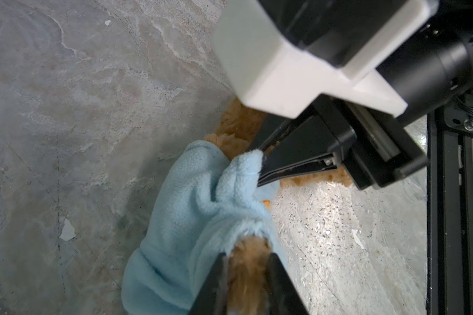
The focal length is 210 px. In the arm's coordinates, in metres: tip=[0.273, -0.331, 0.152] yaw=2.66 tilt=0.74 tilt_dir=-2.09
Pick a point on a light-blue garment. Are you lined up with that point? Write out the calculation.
Light-blue garment: at (209, 208)
Where the gripper would land if lowered vertically: (245, 264)
Gap right in the image ≈ -0.021 m
Gap up in the image ≈ 0.022 m
Image right, in the arm's axes = (cos(yaw), sin(yaw)) = (cos(2.66), sin(2.66)) = (-0.886, 0.463)
Image up, in the arm's axes = (-sin(yaw), cos(yaw)) = (-0.463, -0.886)
Move = gap right × image right + gap up × image up = -0.021 × (-0.886, 0.463) + 0.022 × (-0.463, -0.886) = (0.008, -0.029) m
Goal = tip + move = (0.273, -0.331) + (0.008, -0.029) = (0.281, -0.360) m
Distance to move = √(0.008² + (-0.029)²) = 0.030 m
Lined up (within 0.02 m)? 0.030 ≥ 0.02, so no
